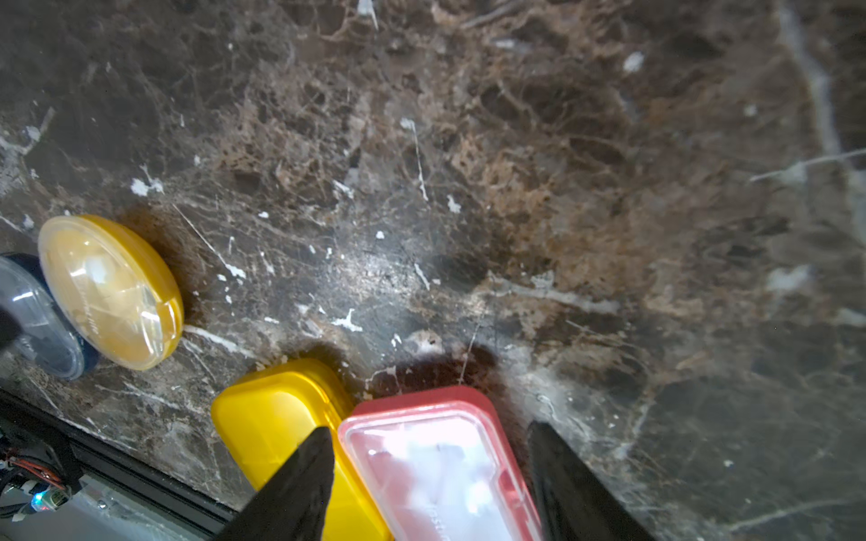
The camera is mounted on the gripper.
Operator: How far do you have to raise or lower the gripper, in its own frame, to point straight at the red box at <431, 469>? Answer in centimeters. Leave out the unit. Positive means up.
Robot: -3.1
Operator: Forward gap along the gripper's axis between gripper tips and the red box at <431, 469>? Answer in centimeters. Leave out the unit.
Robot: 1.1
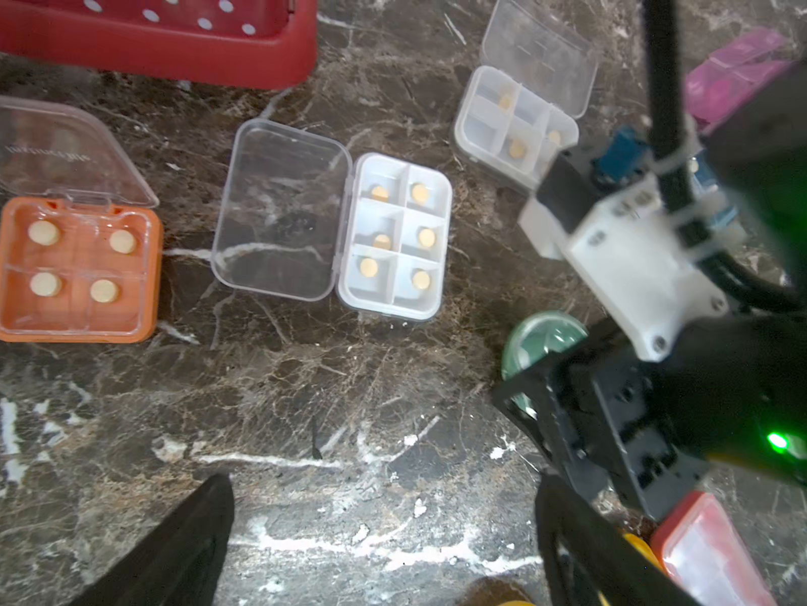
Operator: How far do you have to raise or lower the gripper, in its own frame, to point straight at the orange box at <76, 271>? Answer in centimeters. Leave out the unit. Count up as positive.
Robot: 2.4
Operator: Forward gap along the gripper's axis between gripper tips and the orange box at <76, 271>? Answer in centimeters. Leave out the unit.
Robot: 9.8
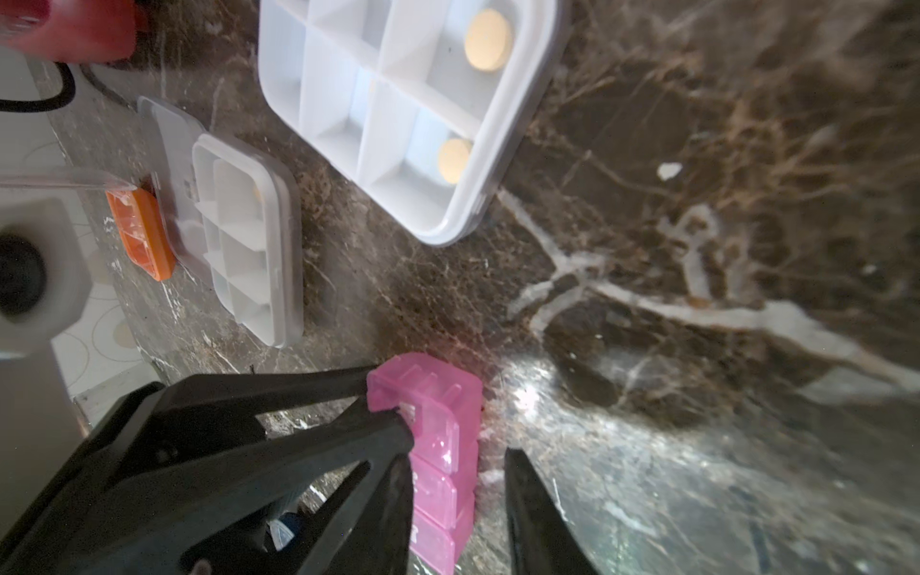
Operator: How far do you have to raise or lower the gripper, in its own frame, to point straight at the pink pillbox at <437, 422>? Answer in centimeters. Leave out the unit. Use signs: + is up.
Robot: 0.1
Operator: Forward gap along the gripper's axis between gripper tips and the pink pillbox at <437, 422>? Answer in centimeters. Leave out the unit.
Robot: 1.5
